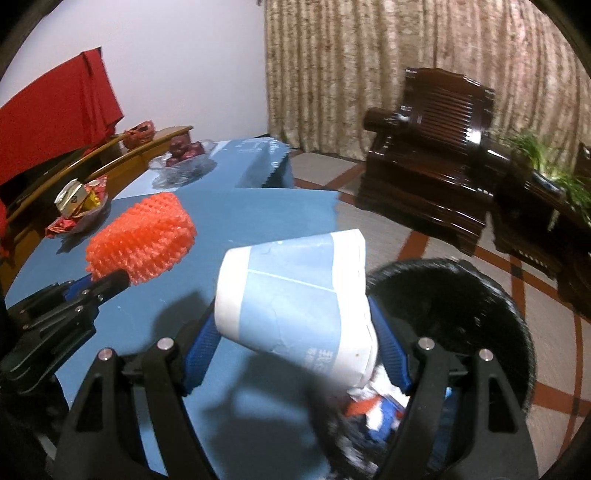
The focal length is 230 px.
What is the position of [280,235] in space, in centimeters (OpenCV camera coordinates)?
(-3.1, -1.2, 43.5)

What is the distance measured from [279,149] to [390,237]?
740 millimetres

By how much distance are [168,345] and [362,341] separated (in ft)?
0.259

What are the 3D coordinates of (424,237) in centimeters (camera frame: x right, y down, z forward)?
(72.7, -2.8, 113.9)

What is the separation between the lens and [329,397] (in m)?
0.189

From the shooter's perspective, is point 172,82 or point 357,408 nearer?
point 357,408

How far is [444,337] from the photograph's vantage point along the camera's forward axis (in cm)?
32.9

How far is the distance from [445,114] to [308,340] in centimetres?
176.4

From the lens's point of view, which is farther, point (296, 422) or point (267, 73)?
point (267, 73)

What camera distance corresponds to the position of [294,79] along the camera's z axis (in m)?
1.891

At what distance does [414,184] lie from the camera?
1069 mm

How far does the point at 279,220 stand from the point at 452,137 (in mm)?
1492

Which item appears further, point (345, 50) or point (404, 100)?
point (345, 50)

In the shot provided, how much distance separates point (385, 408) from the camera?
32.8cm

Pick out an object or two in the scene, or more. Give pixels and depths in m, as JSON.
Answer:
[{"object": "black trash bin", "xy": [480, 295], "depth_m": 0.267}, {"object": "blue-and-white paper cup", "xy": [296, 292], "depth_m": 0.097}]

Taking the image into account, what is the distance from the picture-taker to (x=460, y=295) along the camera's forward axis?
0.964ft

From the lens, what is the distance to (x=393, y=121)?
1.032 metres

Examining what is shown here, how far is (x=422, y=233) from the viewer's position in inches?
45.98
